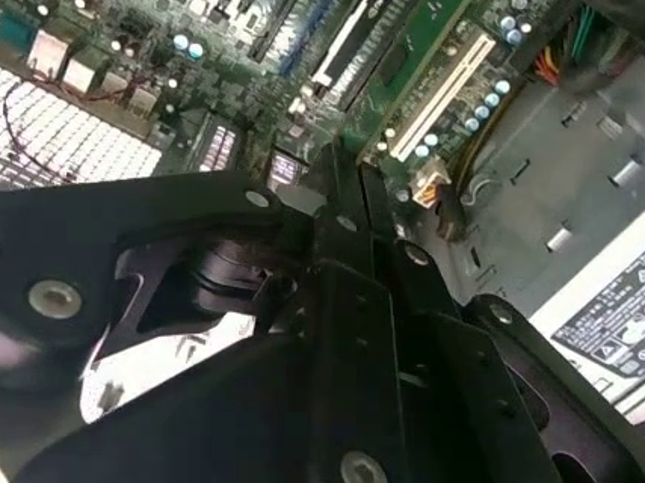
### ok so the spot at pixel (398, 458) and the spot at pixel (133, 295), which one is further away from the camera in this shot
the spot at pixel (133, 295)

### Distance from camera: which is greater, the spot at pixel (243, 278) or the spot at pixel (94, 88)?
The spot at pixel (94, 88), I'd say.

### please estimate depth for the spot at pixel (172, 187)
Maybe 10.6 cm.

